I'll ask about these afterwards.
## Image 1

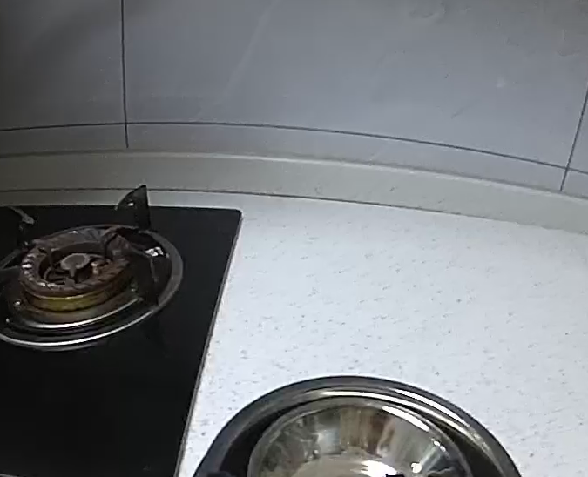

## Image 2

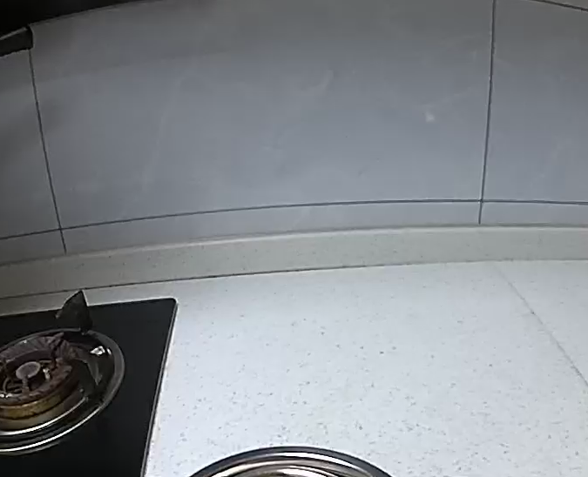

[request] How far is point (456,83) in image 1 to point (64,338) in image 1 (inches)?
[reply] 19.9 in
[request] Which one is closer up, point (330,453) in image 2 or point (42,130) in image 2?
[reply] point (330,453) in image 2
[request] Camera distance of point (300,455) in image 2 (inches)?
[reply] 13.4 in
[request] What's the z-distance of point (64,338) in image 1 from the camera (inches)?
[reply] 15.9 in
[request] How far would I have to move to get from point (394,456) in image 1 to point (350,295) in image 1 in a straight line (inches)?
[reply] 8.1 in
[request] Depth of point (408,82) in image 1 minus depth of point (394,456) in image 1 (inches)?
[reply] 12.3 in
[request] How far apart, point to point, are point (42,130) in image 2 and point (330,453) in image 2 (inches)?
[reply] 21.2 in
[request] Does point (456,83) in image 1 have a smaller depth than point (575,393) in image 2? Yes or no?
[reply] no
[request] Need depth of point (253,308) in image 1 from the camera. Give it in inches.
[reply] 18.4 in
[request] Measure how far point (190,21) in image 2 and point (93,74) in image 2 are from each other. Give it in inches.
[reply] 5.2 in
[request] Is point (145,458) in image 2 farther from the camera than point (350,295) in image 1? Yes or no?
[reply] no
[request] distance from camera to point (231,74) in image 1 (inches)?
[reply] 24.5 in
